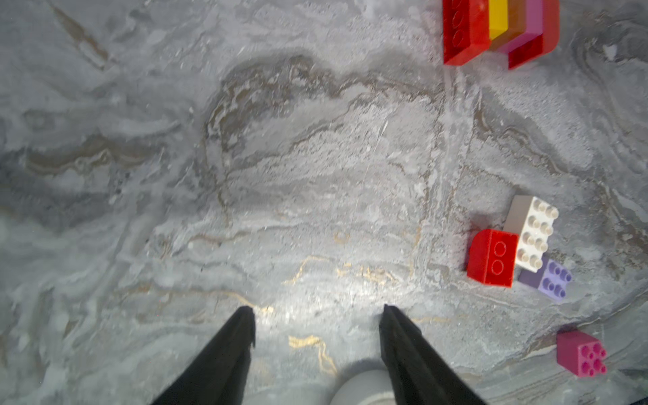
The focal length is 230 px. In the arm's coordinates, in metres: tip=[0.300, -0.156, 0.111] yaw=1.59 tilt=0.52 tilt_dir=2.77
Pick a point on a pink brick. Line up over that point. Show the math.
Pink brick: at (581, 352)
Where the gripper would land: (294, 255)
Offset right in the image ≈ 0.293 m
Offset up in the image ≈ -0.106 m
Image right, in the arm's axes = (cos(yaw), sin(yaw)) = (cos(1.59), sin(1.59)) = (-0.019, 1.000)
Image up, in the arm's axes = (-sin(yaw), cos(yaw)) = (-1.000, -0.019)
Move = offset right × image right + offset up × image up = 0.293 × (-0.019, 1.000) + (-0.106) × (-1.000, -0.019) = (0.100, 0.295) m
New position = tip + move = (0.300, -0.156) + (0.100, 0.295) = (0.400, 0.139) m
Length of the move = √(0.100² + 0.295²) = 0.311 m
Lined up before the move (within 0.02 m)? 0.311 ≥ 0.02, so no
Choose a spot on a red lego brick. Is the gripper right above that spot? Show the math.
Red lego brick: at (491, 253)
Where the gripper would land: (294, 255)
Offset right in the image ≈ 0.181 m
Offset up in the image ≈ -0.004 m
Image right, in the arm's axes = (cos(yaw), sin(yaw)) = (cos(1.59), sin(1.59)) = (-0.019, 1.000)
Image up, in the arm's axes = (-sin(yaw), cos(yaw)) = (-1.000, -0.019)
Move = offset right × image right + offset up × image up = 0.181 × (-0.019, 1.000) + (-0.004) × (-1.000, -0.019) = (0.001, 0.181) m
New position = tip + move = (0.300, -0.156) + (0.001, 0.181) = (0.301, 0.025) m
Length of the move = √(0.001² + 0.181²) = 0.181 m
Lined up (within 0.02 m)? 0.181 ≥ 0.02, so no
